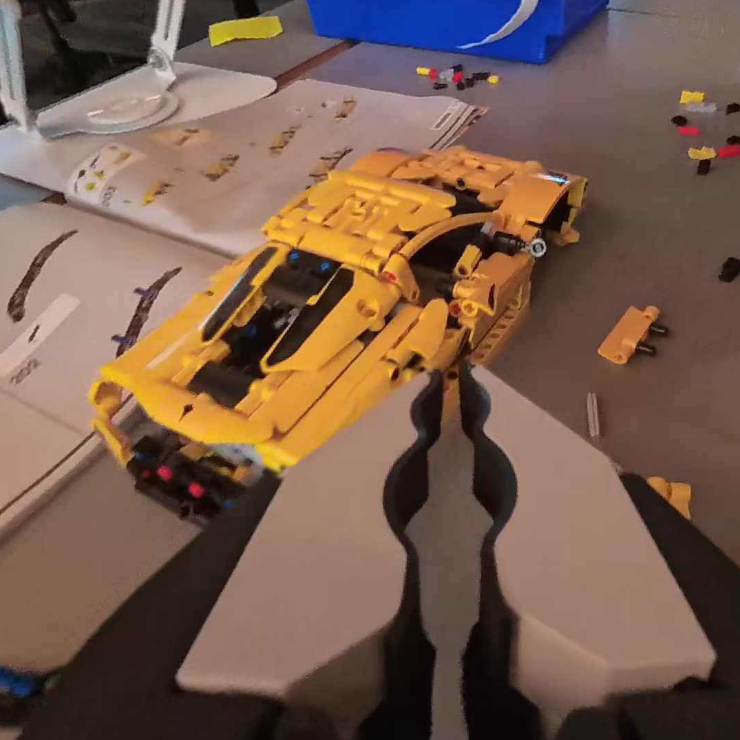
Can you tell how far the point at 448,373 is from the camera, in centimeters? around 24 cm
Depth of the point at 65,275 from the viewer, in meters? around 0.34 m
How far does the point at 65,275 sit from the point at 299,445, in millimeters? around 222 mm
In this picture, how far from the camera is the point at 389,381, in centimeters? around 21 cm
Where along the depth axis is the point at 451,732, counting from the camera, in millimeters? around 158 mm
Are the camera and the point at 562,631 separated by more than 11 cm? nope
